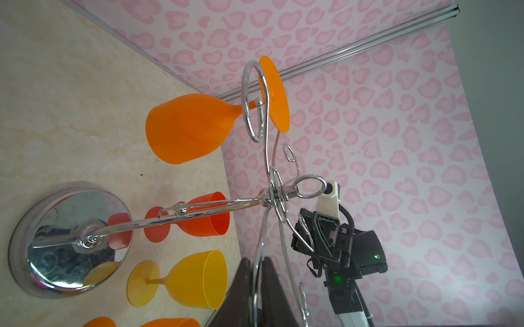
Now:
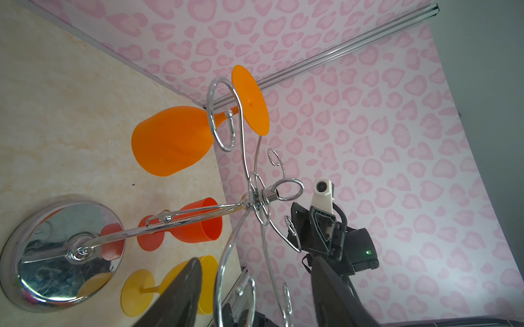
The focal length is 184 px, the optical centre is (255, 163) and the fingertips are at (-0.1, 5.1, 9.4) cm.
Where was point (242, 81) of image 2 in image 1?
[267, 72]
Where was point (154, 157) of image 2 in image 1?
[169, 144]
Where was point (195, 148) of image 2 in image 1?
[210, 138]
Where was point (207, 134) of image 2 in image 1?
[225, 124]
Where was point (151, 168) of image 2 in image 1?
[164, 155]
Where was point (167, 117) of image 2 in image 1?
[183, 104]
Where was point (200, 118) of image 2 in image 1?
[217, 108]
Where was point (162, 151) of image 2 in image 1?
[177, 141]
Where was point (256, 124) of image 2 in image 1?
[277, 117]
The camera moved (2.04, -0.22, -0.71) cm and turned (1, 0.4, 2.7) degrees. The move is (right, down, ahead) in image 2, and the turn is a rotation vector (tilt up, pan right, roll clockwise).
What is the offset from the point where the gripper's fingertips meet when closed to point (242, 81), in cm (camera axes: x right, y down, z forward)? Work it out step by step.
Same point in image 1: (267, 72)
Lens distortion: small
With the camera's turn undone = (267, 72) rotated by (-1, -0.4, -2.7) degrees = (261, 76)
Shift in x = 261 - 242 = 19 px
Pixels from centre = 261 - 255 = 6 px
Depth = (focal length × move right - pixels from centre × move ahead) / shift = (184 × 2.04 - 6 × (-0.71)) / 19 = (375.36 - (-4.26)) / 19 = 379.62 / 19 = 20.0 cm
Right of the camera ≈ -1.4 cm
Down from the camera ≈ -8.3 cm
Offset = (right, down, depth) - fingertips = (-1.4, -8.3, 20.0) - (-0.1, 5.1, 9.4) = (-1.3, -13.4, 10.6) cm
If I closed now, would that point be between the fingertips? no
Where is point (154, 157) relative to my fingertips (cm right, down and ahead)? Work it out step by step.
Same point in image 1: (169, 144)
Lens distortion: small
With the camera's turn undone = (169, 144) rotated by (-1, -0.4, -2.7) degrees = (167, 151)
Shift in x = 167 - 154 = 13 px
Pixels from centre = 167 - 255 = -88 px
Depth = (focal length × move right - pixels from centre × move ahead) / shift = (184 × 2.04 - (-88) × (-0.71)) / 13 = (375.36 - 62.48) / 13 = 312.88 / 13 = 24.1 cm
Right of the camera = (x - centre x) × depth / focal length = (154 - 255) × 24.1 / 184 = -13.2 cm
Down from the camera = (y - centre y) × depth / focal length = (157 - 163) × 24.1 / 184 = -0.8 cm
Offset = (right, down, depth) - fingertips = (-13.2, -0.8, 24.1) - (-0.1, 5.1, 9.4) = (-13.1, -5.9, 14.7) cm
If I closed now, would that point be between the fingertips? no
